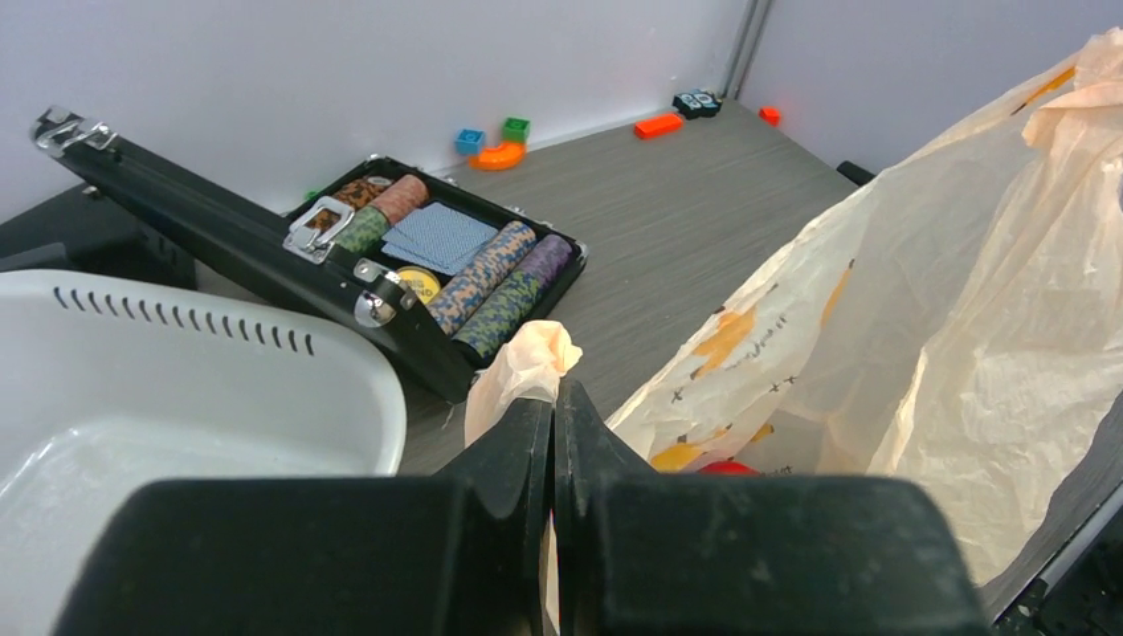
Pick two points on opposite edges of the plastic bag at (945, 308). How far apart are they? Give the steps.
Actual size ≈ 16.2 cm
Opposite edges: (840, 204), (1086, 447)
Size in the image = √((1086 - 840)² + (447 - 204)²) = 346 px
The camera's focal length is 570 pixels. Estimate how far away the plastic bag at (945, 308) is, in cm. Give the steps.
Distance = focal length · actual size / size in the image = 570 · 16.2 / 346 = 26.7 cm
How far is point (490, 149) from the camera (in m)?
0.770
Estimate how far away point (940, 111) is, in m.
0.732
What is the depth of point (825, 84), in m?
0.847
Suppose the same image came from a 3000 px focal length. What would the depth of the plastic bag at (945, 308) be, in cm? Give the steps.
Distance = focal length · actual size / size in the image = 3000 · 16.2 / 346 = 140.5 cm
